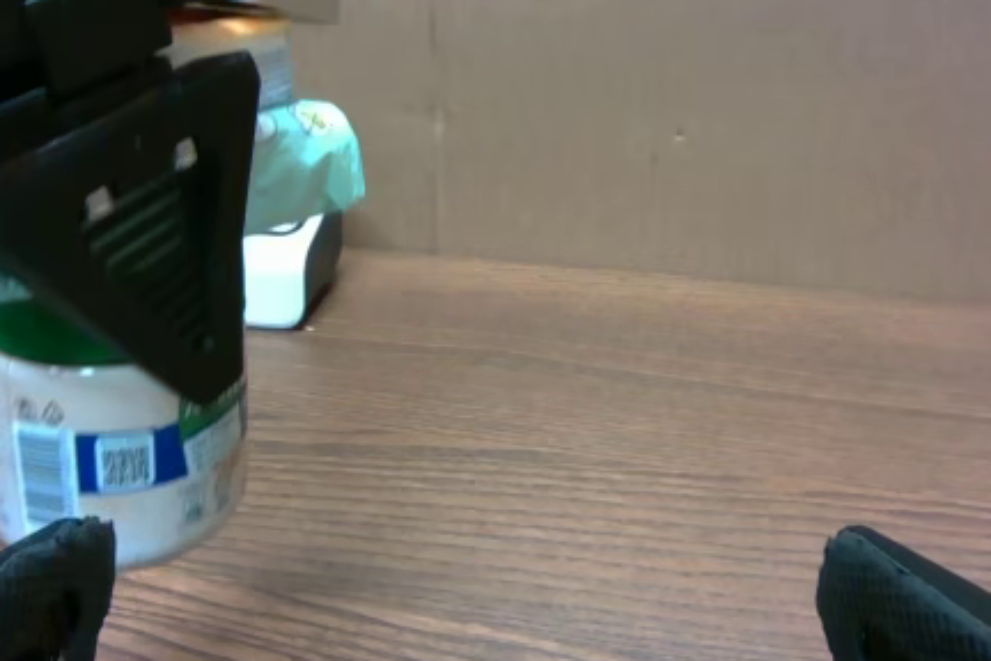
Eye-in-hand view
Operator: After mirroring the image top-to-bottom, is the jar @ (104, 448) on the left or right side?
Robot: Left.
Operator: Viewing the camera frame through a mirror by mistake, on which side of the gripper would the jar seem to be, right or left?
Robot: Right.
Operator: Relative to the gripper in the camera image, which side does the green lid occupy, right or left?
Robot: Left.
